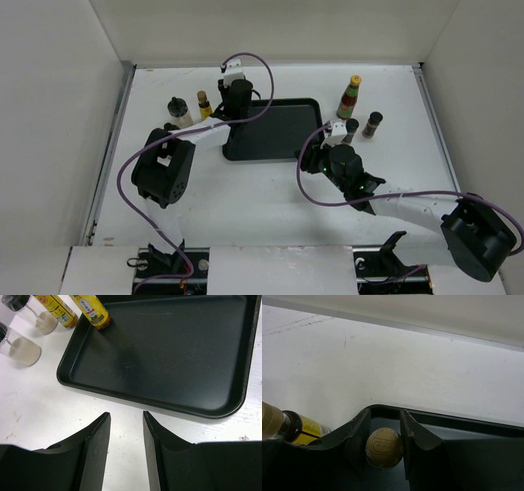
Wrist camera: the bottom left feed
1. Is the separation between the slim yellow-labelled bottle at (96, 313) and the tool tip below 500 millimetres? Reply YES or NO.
YES.
